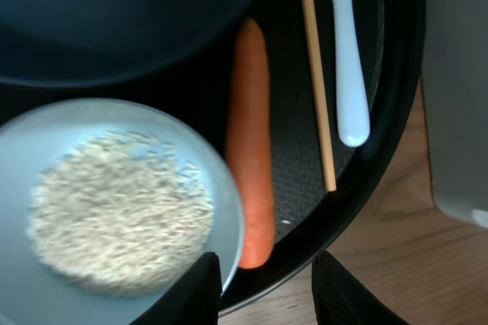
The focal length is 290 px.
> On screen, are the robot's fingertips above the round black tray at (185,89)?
no
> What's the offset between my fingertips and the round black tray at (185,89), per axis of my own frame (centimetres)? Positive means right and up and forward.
(-4.7, +3.5, +10.3)
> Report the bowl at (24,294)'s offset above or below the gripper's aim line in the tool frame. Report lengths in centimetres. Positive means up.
-5.1
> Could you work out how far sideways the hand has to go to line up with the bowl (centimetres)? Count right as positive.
-12.0
